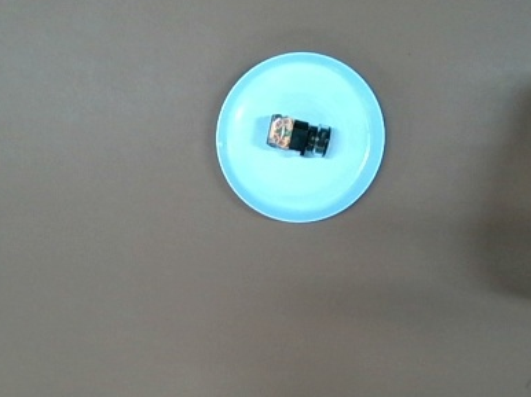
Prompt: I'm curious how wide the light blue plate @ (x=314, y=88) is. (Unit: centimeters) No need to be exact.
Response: 19 centimeters

